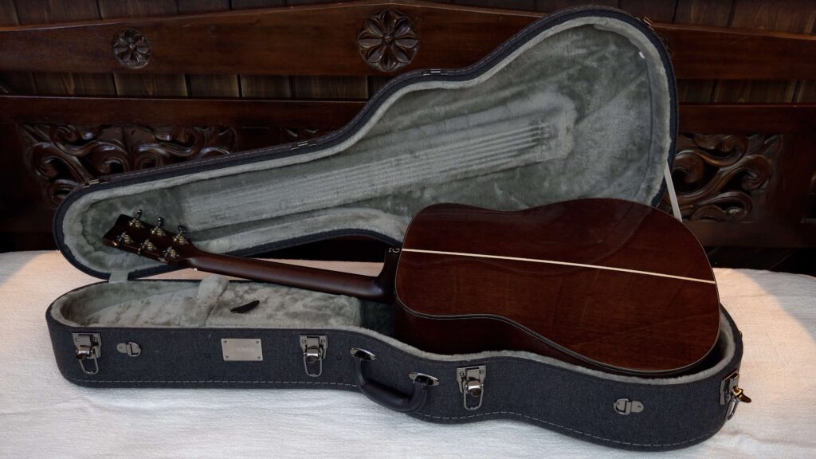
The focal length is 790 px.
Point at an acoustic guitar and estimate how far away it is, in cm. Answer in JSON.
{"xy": [515, 282], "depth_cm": 125.5}
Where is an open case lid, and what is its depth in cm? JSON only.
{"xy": [421, 151], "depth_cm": 142.1}
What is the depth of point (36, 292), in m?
1.545
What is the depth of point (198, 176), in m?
1.374
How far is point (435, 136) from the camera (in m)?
1.414
